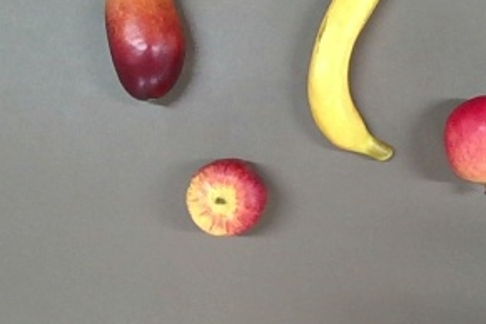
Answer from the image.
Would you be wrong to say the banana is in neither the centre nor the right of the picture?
yes
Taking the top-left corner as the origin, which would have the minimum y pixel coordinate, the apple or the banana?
the banana
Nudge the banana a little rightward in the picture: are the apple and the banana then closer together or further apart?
further apart
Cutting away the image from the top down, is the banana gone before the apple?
yes
